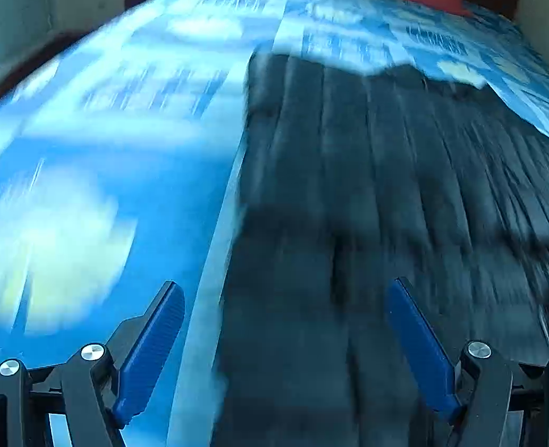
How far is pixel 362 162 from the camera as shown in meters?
0.258

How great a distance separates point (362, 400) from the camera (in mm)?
151

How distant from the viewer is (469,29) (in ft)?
2.709

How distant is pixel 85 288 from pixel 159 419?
0.097 meters

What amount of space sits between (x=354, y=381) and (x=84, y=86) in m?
0.422

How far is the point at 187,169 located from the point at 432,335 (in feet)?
0.754

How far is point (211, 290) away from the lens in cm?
20.1

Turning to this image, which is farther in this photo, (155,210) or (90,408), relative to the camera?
(155,210)

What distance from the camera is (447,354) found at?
7.0cm

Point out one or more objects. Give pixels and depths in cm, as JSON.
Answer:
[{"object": "dark ribbed garment", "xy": [389, 176], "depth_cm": 25.2}, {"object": "blue patterned bedspread", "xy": [83, 102], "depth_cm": 31.0}]

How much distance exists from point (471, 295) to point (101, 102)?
1.335 ft

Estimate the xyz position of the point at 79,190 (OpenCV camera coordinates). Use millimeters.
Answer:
(-163, -25, 233)

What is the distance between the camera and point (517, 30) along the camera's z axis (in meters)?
1.070

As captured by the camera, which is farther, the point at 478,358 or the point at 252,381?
the point at 252,381

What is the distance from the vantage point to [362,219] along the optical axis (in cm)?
22.1

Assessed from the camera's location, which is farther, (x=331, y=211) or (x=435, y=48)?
(x=435, y=48)

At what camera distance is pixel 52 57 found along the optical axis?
149.8 centimetres

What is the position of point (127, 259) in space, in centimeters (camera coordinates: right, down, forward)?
(-10.1, 2.6, 20.4)
